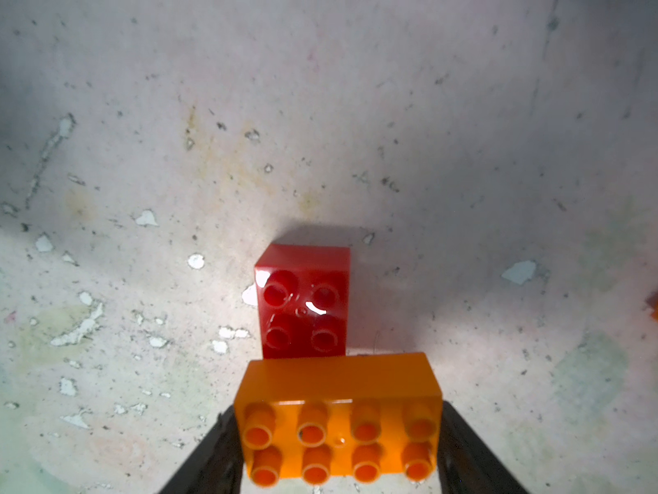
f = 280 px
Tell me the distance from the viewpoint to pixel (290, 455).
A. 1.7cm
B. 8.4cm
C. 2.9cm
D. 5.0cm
B. 8.4cm
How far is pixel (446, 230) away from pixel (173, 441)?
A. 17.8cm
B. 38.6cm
A. 17.8cm
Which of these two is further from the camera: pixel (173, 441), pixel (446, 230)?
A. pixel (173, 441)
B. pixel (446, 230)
A. pixel (173, 441)
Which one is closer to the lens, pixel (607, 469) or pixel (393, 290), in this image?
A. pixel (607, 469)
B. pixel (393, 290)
B. pixel (393, 290)
